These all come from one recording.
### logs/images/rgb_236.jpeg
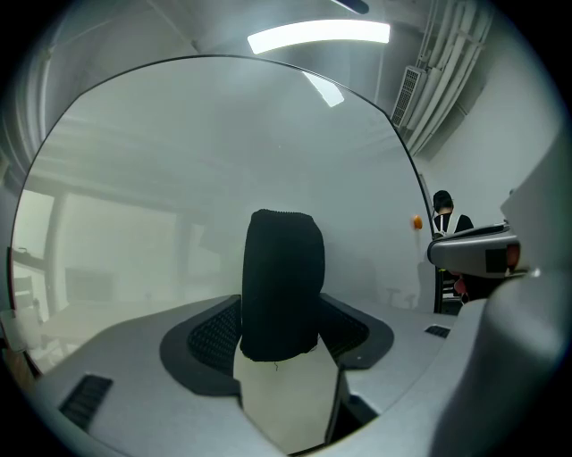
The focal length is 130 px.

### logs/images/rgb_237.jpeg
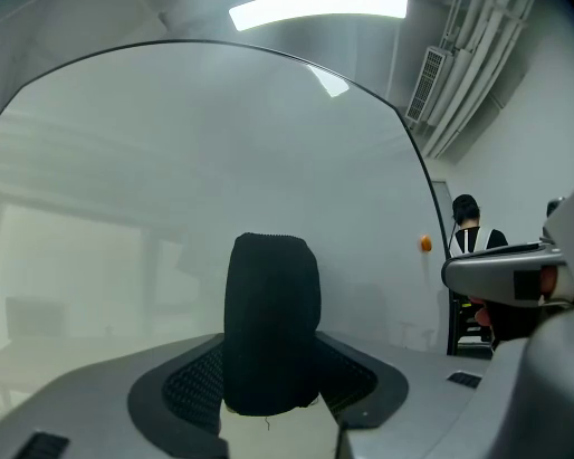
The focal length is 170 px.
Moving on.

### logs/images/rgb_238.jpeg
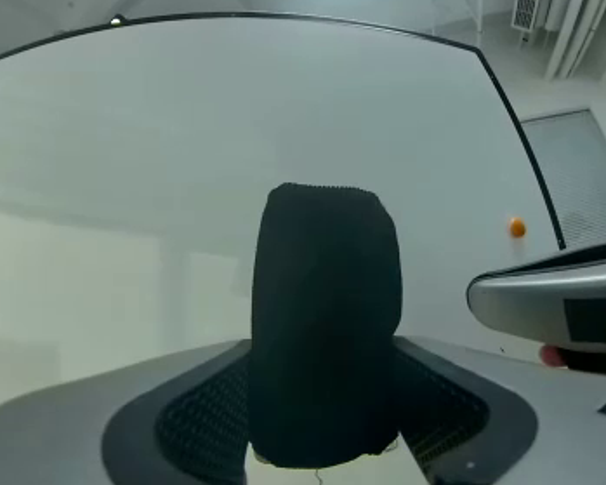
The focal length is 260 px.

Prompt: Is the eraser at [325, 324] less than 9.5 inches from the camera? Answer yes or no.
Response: yes

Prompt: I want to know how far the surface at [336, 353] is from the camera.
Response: 4.0 inches

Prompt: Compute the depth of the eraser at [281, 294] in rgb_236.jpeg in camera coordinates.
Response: 3.2 inches

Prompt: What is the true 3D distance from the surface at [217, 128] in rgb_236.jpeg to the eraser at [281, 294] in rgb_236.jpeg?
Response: 7.8 inches

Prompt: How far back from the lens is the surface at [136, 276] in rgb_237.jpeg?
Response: 4.5 inches

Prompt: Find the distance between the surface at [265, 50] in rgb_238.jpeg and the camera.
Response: 14.8 inches

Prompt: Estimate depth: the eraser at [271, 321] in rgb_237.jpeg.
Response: 3.1 inches

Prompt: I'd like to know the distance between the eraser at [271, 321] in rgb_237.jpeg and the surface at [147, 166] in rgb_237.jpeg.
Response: 7.8 inches

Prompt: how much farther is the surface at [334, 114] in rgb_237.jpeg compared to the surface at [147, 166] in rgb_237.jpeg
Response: 5.6 inches

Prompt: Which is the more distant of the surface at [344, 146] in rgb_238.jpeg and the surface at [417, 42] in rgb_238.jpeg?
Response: the surface at [417, 42] in rgb_238.jpeg

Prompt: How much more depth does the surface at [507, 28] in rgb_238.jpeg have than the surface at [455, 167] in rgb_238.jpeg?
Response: 53.5 inches

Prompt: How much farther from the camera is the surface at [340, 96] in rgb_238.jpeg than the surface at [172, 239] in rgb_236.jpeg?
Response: 10.3 inches

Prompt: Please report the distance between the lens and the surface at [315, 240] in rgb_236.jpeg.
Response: 3.9 inches

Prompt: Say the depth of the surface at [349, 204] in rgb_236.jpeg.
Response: 6.6 inches

